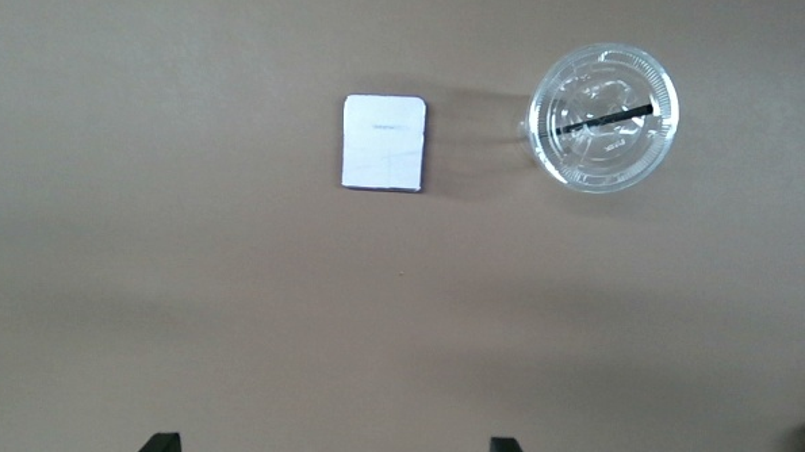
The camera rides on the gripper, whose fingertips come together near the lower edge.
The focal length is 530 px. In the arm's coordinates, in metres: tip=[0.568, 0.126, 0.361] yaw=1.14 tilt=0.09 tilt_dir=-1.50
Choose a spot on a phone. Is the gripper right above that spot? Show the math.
Phone: pixel (383, 142)
Where the gripper would land: (390, 260)
Error right in the picture ≈ -0.006 m
Error up in the picture ≈ 0.115 m
Picture right, in the arm's axes = (cos(yaw), sin(yaw)) = (cos(1.14), sin(1.14)) = (0.418, 0.909)
Picture up, in the arm's axes = (-sin(yaw), cos(yaw)) = (-0.909, 0.418)
Move = error right * picture right + error up * picture up = -0.006 * (0.418, 0.909) + 0.115 * (-0.909, 0.418) = (-0.107, 0.043) m
New position = tip + move = (0.568, 0.126) + (-0.107, 0.043) = (0.461, 0.169) m
Length of the move = sqrt((-0.107)^2 + 0.043^2) = 0.115 m
Lined up (within 0.02 m)? 0.115 >= 0.02, so no
